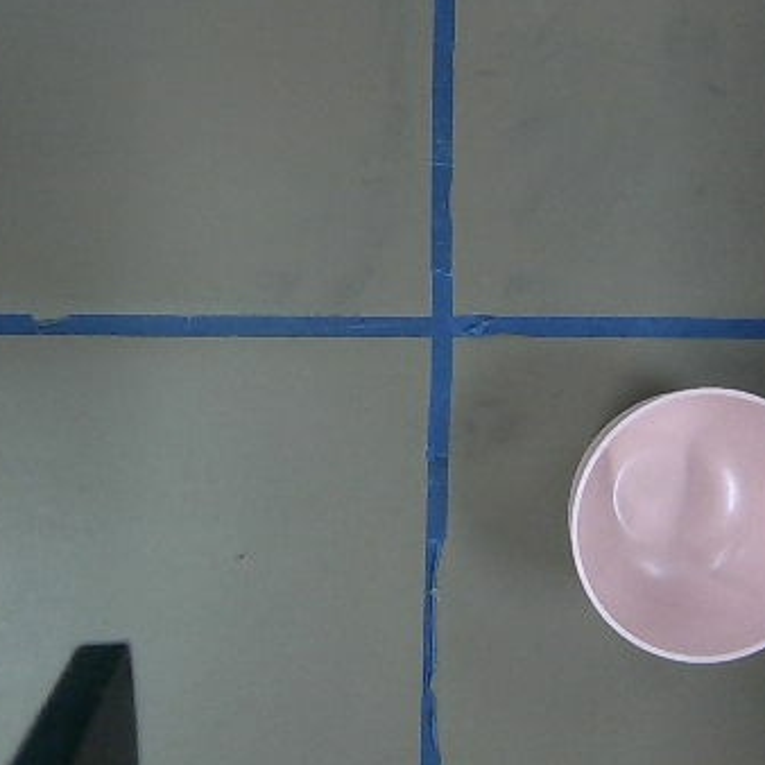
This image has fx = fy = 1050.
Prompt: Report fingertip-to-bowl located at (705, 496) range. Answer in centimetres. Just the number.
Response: 37.4

